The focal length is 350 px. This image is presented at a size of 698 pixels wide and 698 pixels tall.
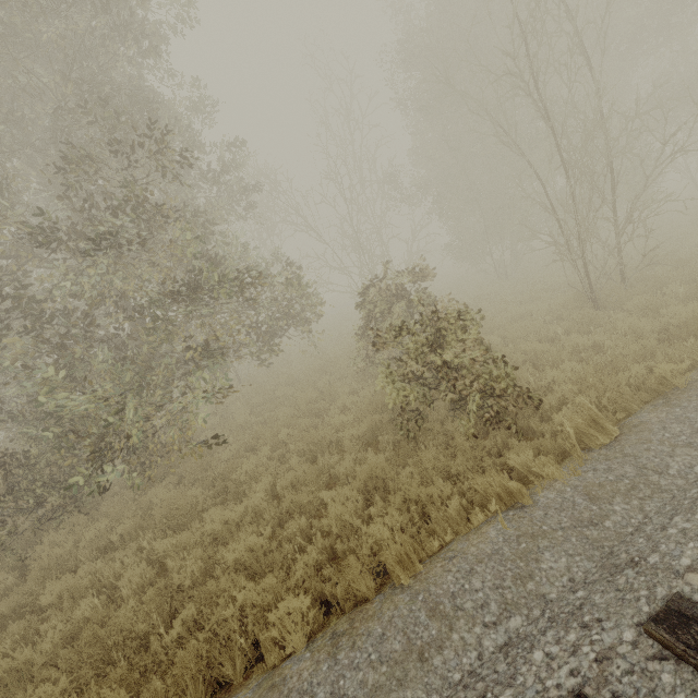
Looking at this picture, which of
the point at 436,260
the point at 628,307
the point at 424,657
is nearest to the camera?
the point at 424,657

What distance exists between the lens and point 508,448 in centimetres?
558

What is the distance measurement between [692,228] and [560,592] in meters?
16.8

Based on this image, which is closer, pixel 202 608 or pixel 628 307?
pixel 202 608

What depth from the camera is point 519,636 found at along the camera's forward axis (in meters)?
2.66

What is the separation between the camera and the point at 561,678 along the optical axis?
2232mm

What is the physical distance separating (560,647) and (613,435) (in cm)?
291

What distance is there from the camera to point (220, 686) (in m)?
3.69

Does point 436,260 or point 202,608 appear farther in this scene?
point 436,260

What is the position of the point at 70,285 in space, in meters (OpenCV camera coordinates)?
(-5.20, -1.19, 6.52)

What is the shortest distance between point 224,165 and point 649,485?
12487 millimetres

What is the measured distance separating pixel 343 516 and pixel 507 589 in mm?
2302

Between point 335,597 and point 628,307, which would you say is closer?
point 335,597

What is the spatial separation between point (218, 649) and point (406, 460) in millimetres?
3507

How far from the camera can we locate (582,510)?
11.5 ft

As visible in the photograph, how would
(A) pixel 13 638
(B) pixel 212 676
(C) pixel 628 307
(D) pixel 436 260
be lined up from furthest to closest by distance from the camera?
(D) pixel 436 260 > (C) pixel 628 307 > (A) pixel 13 638 > (B) pixel 212 676

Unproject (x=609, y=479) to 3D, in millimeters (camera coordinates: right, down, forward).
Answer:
(2804, 1405, 3762)

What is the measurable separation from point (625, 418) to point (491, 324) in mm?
6001

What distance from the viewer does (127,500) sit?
847cm

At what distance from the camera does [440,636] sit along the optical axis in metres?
2.87

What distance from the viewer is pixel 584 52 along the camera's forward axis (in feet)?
29.8

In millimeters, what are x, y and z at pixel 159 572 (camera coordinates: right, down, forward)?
(-3173, 3740, 5852)

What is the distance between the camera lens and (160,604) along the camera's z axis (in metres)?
4.65
